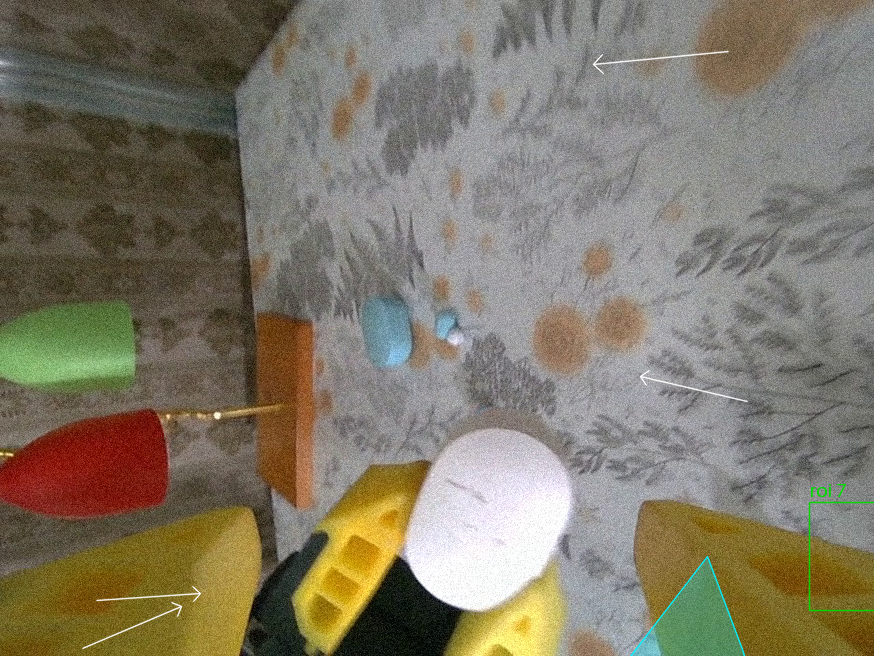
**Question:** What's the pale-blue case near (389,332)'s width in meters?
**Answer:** 0.041 metres

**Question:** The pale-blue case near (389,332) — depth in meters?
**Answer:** 0.422 metres

